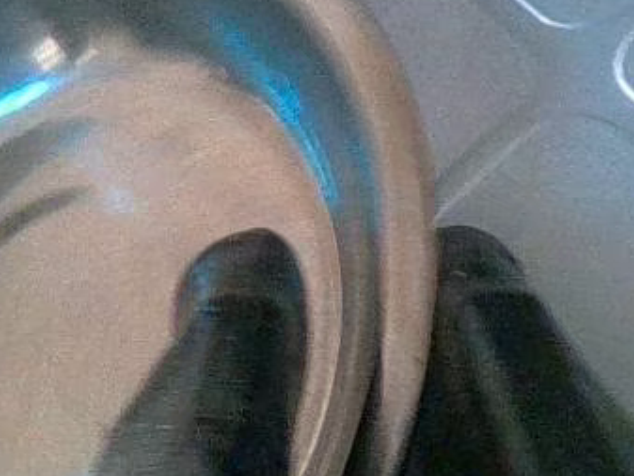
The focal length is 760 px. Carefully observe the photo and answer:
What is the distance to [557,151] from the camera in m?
0.122

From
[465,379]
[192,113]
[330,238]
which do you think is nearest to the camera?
[465,379]

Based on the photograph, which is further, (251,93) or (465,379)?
(251,93)

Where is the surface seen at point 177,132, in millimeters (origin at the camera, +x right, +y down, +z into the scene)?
(-26, -20, 141)

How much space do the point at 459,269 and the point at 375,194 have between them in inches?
0.53

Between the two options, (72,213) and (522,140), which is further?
(72,213)

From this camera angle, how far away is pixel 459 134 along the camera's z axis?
13.7 cm

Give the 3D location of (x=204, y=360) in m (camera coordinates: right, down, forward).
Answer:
(-0.010, 0.011, 0.069)

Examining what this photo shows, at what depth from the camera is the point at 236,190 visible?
13.2 centimetres

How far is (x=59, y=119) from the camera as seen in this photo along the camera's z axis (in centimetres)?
15.7

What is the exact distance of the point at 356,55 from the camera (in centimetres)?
9.5

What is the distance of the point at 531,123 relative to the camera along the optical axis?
0.128 metres

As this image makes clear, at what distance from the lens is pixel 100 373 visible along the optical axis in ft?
0.438

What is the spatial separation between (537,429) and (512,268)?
22mm

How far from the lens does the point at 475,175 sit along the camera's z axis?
0.131m

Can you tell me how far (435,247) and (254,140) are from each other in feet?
0.190

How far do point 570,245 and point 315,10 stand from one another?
0.051 meters
